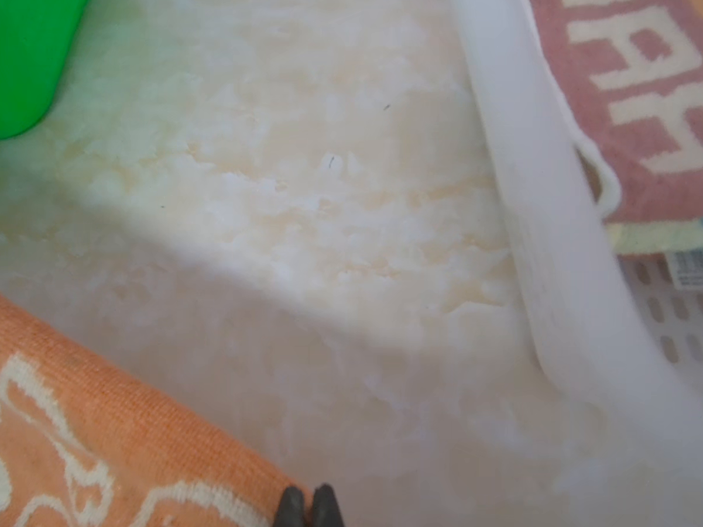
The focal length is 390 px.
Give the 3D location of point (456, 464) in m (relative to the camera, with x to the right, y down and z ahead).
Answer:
(0.041, 0.077, 0.163)

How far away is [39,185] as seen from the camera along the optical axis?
0.227m

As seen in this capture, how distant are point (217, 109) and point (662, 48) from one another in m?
0.219

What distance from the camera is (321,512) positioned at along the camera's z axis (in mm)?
80

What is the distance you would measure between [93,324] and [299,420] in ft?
0.386

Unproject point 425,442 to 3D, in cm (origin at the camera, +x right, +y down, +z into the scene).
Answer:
(3.0, 7.0, 16.6)

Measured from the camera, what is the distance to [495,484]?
0.524 feet

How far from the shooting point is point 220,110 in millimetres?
246

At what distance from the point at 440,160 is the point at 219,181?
0.125m

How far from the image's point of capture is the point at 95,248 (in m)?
0.207

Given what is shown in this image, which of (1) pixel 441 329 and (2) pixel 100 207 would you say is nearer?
(1) pixel 441 329

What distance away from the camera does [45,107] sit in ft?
0.806

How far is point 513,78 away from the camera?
10.4 cm

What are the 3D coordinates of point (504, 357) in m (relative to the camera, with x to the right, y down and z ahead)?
(0.066, 0.039, 0.180)

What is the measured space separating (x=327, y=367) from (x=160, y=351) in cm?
8.3

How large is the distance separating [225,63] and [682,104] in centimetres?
24.0

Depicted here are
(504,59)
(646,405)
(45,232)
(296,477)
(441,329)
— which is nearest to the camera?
(646,405)

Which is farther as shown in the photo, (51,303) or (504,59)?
(51,303)

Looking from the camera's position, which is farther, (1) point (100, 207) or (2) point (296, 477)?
(1) point (100, 207)

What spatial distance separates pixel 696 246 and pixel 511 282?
6.4 centimetres

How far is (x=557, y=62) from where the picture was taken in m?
0.173

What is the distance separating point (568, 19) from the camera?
181 mm

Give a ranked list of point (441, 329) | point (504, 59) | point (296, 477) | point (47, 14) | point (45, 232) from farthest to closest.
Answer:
point (47, 14)
point (45, 232)
point (441, 329)
point (296, 477)
point (504, 59)
